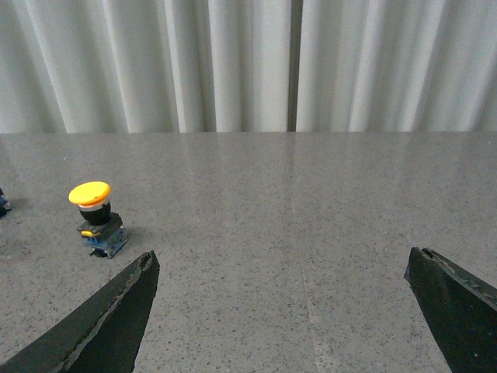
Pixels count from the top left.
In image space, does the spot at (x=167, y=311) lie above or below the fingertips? Below.
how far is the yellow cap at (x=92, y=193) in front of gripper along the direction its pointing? 0.188m.
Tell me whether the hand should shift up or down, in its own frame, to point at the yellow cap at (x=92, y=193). Down.
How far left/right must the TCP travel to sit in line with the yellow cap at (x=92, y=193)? 0.165m left.
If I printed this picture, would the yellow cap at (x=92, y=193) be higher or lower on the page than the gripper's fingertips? Higher.
